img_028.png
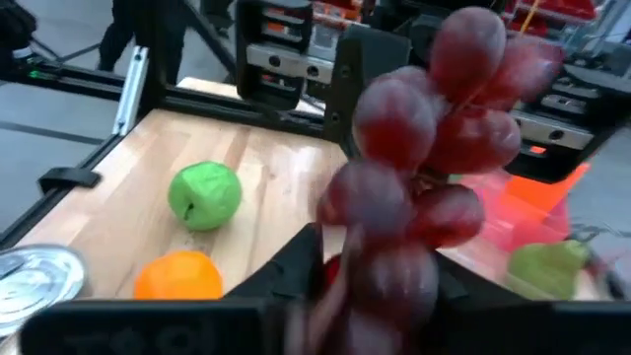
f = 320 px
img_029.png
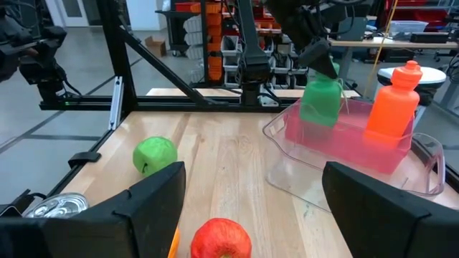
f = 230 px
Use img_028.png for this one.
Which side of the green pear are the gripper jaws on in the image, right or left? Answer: left
